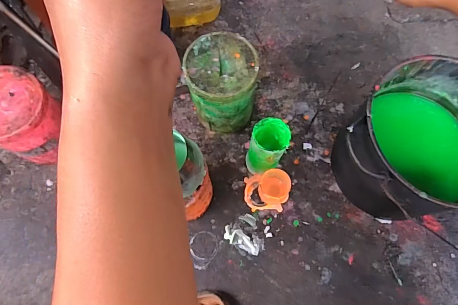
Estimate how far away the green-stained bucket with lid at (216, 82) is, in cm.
66.1
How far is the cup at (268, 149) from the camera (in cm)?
65.1
